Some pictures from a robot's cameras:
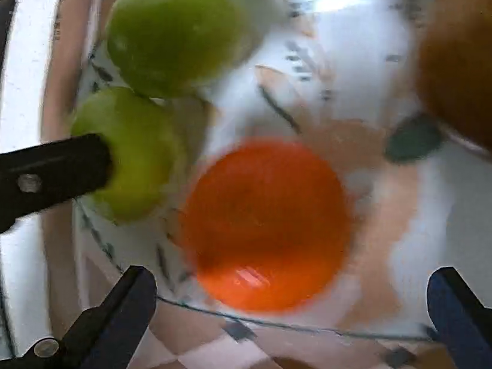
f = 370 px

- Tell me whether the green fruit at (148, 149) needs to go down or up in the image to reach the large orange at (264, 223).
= down
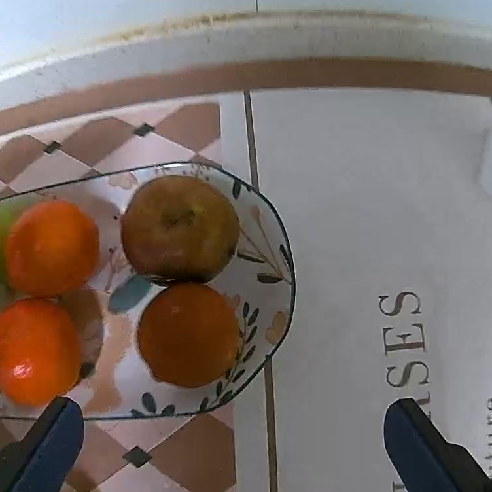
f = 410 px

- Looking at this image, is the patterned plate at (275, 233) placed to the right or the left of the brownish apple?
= right
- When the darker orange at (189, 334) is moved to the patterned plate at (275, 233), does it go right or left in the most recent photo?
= right
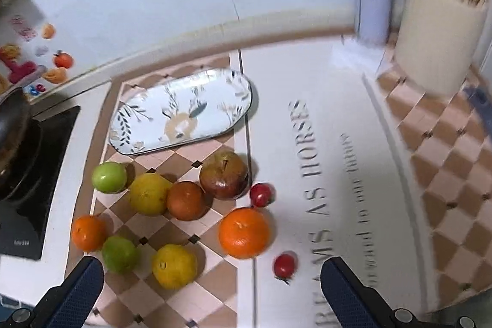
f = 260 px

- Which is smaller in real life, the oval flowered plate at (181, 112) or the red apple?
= red apple
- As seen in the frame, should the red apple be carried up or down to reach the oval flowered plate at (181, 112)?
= up
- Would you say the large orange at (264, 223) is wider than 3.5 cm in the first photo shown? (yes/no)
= yes
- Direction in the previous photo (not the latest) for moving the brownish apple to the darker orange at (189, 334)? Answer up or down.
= down
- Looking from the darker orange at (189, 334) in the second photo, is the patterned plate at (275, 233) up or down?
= up
